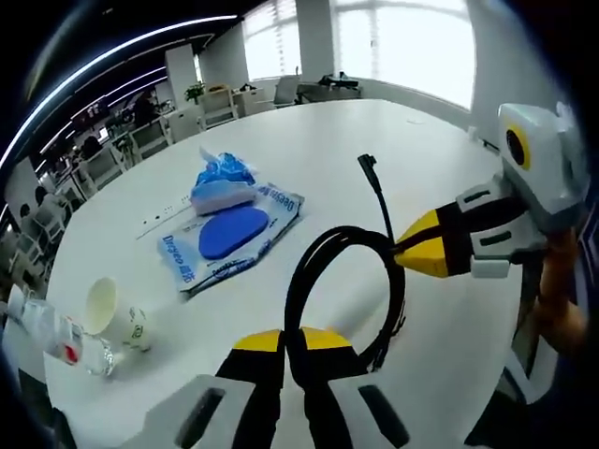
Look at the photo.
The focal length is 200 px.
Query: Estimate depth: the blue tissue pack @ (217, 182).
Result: 284 millimeters
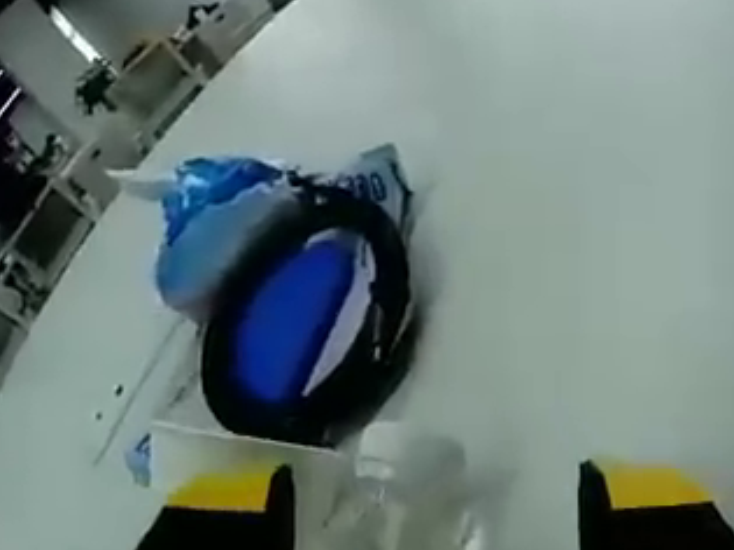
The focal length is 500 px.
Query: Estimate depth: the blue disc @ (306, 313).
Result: 252 millimeters
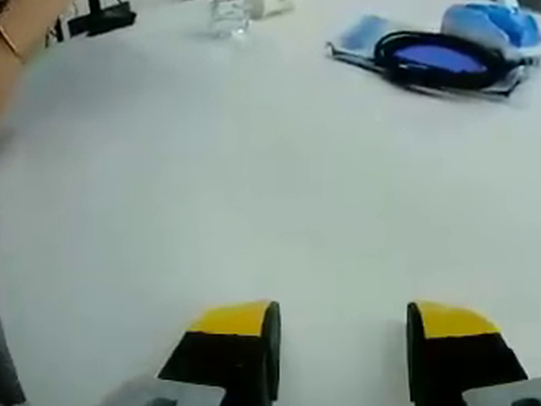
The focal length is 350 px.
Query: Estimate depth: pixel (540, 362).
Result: 102 millimeters
